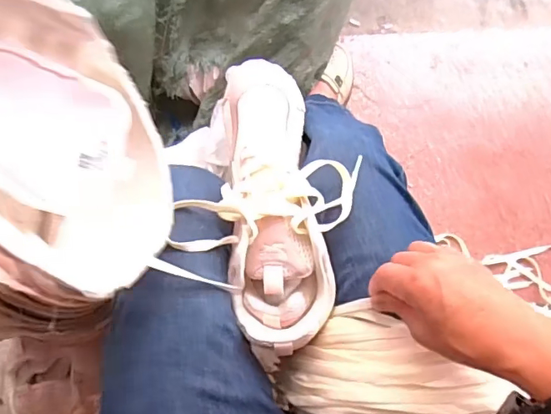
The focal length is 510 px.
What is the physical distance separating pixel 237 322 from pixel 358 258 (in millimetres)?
116

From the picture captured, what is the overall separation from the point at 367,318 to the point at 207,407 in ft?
0.478

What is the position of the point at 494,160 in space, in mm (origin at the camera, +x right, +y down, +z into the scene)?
(393, -83, 910)

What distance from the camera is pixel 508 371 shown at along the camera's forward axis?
1.014 ft

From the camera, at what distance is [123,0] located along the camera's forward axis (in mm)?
716

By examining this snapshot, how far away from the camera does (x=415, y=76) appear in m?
0.925

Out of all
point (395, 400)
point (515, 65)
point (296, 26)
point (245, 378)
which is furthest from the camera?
point (515, 65)

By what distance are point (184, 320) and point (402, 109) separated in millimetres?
647

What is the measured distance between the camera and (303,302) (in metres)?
0.436

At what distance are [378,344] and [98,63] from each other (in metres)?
0.291

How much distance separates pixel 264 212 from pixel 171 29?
44.9cm

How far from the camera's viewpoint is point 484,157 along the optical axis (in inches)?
35.77

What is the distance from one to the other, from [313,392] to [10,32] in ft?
1.121

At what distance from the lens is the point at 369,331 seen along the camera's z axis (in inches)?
16.24

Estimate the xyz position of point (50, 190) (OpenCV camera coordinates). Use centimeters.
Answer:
(-13.0, -0.9, 29.3)

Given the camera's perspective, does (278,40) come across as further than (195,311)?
Yes

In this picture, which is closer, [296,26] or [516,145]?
[296,26]

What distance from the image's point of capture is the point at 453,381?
382mm

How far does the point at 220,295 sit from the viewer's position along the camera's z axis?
414mm

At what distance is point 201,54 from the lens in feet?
2.594

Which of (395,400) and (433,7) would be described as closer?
(395,400)

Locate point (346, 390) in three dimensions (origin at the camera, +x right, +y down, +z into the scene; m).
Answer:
(0.056, 0.146, 0.404)

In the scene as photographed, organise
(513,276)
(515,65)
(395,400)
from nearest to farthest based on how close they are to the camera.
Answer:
(395,400) < (513,276) < (515,65)
